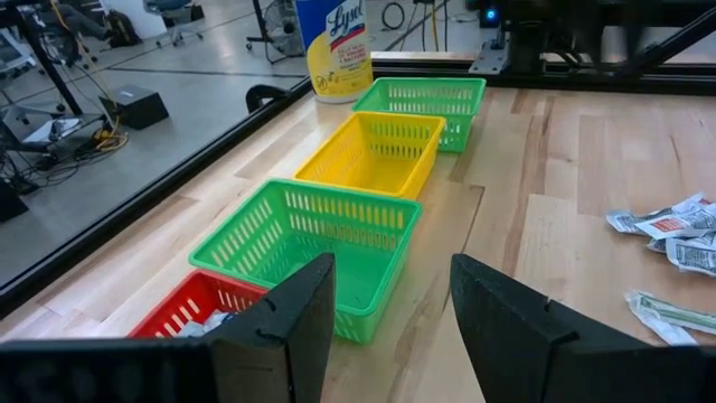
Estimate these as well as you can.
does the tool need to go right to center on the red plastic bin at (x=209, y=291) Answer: no
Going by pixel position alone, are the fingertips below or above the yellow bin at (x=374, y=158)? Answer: below
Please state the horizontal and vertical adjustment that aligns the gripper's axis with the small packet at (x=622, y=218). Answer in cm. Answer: right by 22.0 cm, then down by 6.5 cm
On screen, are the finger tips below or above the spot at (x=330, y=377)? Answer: above
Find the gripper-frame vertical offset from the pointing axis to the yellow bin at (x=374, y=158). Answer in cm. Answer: down by 4.4 cm
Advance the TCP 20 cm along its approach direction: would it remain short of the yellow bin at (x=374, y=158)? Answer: yes
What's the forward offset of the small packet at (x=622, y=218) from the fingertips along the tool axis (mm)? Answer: about 198 mm
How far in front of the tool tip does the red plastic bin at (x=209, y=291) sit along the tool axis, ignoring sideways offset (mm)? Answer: about 127 mm
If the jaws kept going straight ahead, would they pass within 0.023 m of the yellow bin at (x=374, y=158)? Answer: no
